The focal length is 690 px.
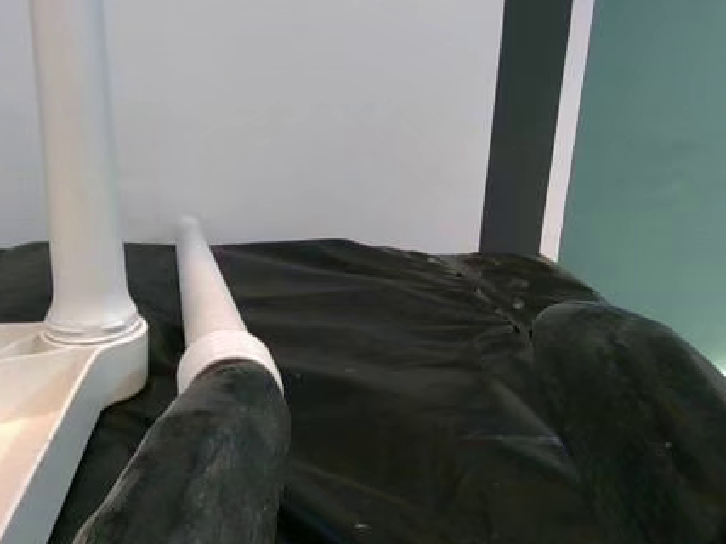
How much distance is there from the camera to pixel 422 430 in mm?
366

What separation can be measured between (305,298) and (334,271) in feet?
0.307

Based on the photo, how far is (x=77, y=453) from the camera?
0.323 metres

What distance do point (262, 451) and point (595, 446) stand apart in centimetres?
3.9

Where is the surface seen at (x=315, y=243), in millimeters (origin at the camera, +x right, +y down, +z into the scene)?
(-49, -29, 723)

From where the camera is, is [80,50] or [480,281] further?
[480,281]

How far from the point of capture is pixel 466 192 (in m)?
0.765

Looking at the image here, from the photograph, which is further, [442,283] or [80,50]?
[442,283]

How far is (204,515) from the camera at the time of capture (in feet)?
0.211

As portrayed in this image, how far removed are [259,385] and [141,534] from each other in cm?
3.3

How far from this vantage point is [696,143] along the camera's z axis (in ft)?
2.700

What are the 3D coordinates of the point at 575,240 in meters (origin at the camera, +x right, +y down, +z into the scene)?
(0.253, -0.037, 0.826)

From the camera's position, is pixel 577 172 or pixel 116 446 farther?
pixel 577 172

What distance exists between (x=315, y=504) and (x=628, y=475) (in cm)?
23.0

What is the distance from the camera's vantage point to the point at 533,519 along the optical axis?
0.298 metres

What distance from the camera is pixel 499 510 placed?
302mm

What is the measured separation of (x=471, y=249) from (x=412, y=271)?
0.116m

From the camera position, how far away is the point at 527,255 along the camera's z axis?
773mm

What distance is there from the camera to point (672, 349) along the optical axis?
78 millimetres

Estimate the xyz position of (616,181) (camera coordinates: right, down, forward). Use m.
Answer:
(0.297, -0.107, 0.816)

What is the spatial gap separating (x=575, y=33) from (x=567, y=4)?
0.103ft
